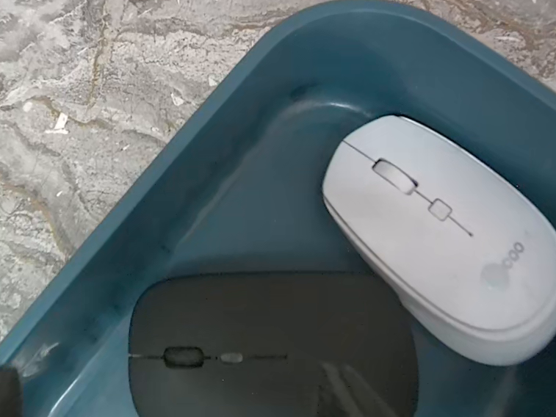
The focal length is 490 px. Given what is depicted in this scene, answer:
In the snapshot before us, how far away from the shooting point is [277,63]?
0.625 feet

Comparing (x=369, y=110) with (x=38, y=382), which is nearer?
(x=38, y=382)

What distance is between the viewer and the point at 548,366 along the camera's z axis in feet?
0.756

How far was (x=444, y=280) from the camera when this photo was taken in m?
0.209

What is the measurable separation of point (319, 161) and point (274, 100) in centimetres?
3.4

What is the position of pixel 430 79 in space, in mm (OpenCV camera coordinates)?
(57, -48, 204)

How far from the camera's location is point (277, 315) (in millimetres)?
203

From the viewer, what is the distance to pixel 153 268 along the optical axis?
217mm

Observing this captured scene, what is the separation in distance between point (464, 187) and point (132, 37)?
164mm

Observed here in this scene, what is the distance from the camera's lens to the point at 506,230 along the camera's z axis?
8.41 inches

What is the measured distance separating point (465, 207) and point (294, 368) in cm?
8.8

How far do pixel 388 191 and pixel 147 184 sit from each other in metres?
0.102

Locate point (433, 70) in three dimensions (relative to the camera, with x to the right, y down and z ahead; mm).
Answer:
(57, -50, 199)

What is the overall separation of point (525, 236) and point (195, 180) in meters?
0.126

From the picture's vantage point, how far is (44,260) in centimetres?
21.9

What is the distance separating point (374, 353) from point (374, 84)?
0.333 ft

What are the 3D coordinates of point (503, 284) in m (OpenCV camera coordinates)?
(0.078, 0.023, 0.209)

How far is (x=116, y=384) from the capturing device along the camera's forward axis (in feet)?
0.703

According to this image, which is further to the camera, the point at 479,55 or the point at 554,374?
the point at 554,374

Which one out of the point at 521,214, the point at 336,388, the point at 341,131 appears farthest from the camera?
the point at 341,131

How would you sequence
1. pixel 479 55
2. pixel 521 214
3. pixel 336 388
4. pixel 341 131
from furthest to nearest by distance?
pixel 341 131, pixel 521 214, pixel 479 55, pixel 336 388

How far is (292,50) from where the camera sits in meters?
0.190

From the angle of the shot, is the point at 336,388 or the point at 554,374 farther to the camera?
the point at 554,374
